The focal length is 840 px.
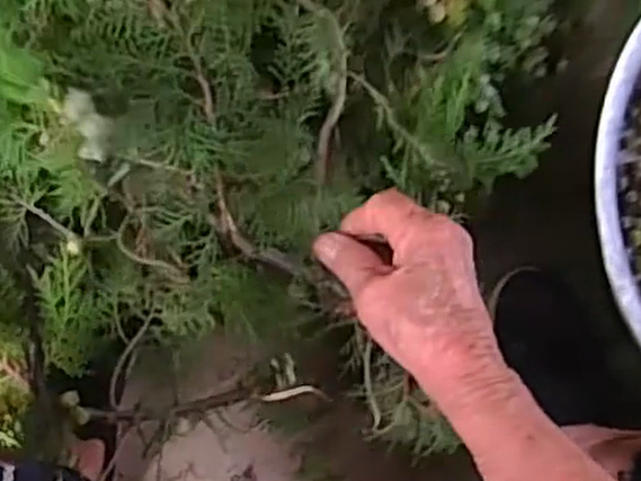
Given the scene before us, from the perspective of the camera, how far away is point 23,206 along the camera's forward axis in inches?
22.36

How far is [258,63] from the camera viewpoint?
52.5 centimetres

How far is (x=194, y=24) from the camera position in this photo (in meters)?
0.484

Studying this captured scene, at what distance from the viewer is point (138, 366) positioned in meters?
0.696

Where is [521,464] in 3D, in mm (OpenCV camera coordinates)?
(89, 102, 377)

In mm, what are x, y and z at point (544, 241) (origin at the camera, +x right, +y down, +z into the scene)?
(214, 4, 835)

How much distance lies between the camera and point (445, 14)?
631 millimetres

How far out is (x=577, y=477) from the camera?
37.2 centimetres

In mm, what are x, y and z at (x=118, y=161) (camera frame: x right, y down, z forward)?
(-122, -46, 503)

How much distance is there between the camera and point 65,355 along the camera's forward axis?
55.1 centimetres

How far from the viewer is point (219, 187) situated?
49.0cm

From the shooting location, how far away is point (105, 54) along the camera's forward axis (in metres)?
0.492
